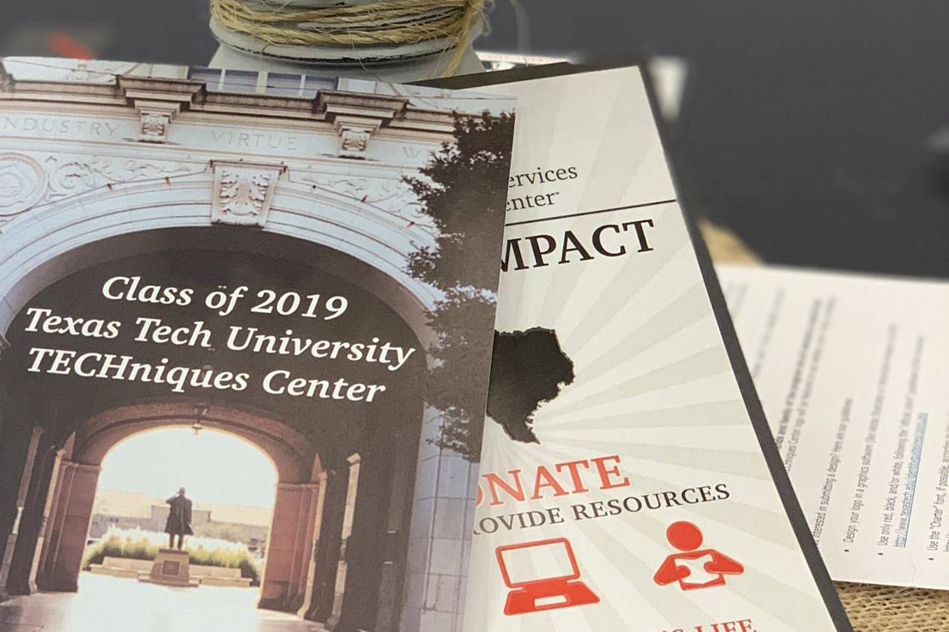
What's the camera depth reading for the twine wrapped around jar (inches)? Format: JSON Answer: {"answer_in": 24.8}
